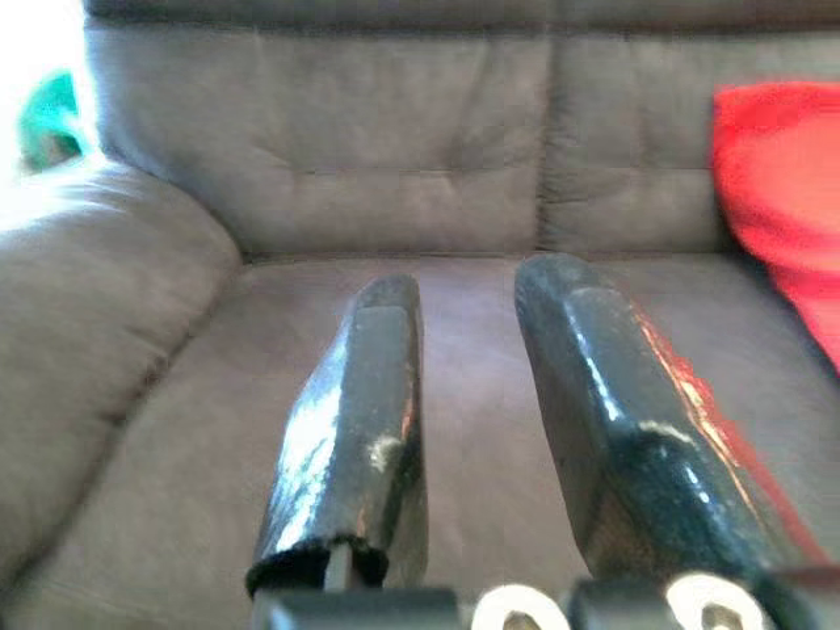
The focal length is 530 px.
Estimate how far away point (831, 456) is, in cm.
43.9
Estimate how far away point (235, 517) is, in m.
0.398
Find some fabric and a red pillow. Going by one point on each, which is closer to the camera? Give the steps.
Fabric: pixel (628, 184), depth ≈ 78.4 cm
Red pillow: pixel (792, 176), depth ≈ 65.8 cm
Comparison: 65.8 < 78.4
Closer to the camera: red pillow
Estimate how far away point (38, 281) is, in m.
0.464
